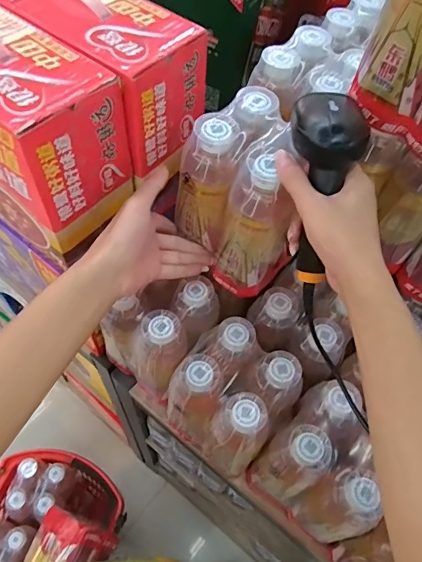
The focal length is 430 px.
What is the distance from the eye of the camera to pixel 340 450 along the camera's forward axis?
0.432m

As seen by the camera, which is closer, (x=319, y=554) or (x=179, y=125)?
(x=179, y=125)

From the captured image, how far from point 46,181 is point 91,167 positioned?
0.052 metres

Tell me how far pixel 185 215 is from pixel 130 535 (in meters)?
1.234

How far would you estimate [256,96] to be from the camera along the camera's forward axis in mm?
425

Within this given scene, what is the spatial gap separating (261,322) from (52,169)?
1.028 ft

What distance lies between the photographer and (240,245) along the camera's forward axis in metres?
0.443

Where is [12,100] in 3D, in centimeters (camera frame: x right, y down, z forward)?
(-15.9, -14.5, 34.2)

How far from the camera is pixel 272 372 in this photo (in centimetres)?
47.5

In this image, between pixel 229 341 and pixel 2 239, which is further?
pixel 2 239

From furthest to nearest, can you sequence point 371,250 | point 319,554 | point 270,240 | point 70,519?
1. point 70,519
2. point 319,554
3. point 270,240
4. point 371,250

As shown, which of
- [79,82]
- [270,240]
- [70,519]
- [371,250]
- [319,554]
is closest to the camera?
[371,250]

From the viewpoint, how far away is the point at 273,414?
470 mm

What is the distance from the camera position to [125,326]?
0.520 metres

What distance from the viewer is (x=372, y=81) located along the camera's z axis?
38.2cm

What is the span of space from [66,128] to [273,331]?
1.135 feet

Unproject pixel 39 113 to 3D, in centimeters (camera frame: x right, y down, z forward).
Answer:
(-13.5, -13.2, 33.6)

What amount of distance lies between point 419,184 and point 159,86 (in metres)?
0.285

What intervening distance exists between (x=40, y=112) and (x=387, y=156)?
1.126 ft

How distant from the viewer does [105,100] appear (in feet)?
1.219

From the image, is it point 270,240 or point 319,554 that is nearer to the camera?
point 270,240

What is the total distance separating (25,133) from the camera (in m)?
0.327

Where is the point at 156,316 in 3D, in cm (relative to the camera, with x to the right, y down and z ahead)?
(-6.3, 4.1, 49.8)
